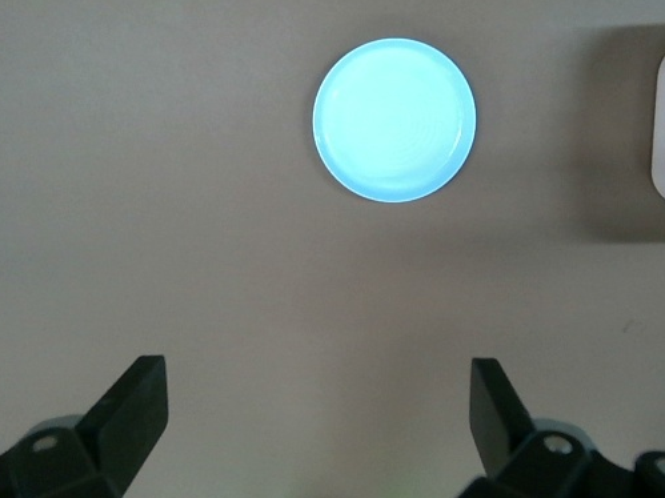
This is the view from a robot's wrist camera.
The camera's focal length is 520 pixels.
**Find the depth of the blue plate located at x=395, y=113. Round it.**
24 inches.

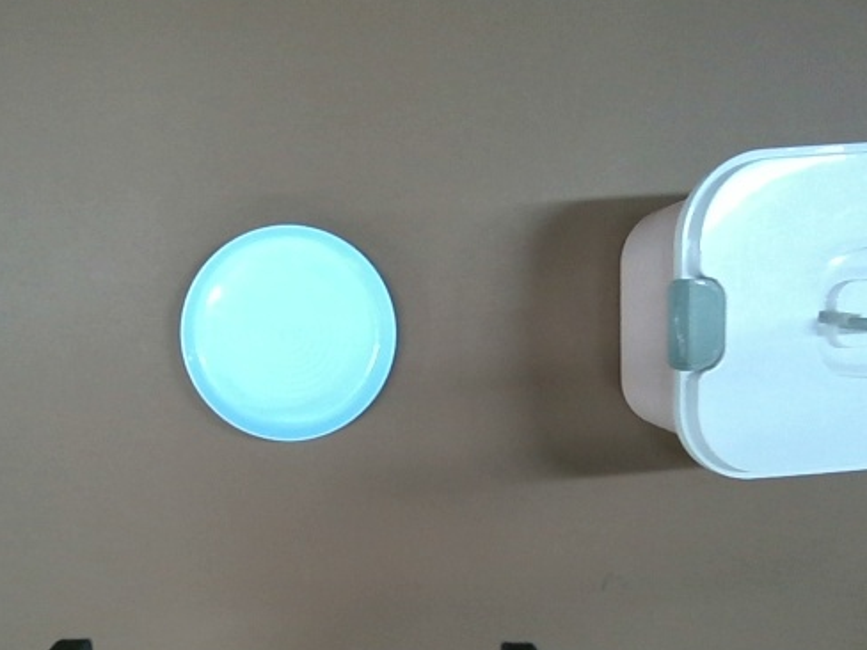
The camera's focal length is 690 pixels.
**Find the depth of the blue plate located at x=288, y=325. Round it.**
24 inches.

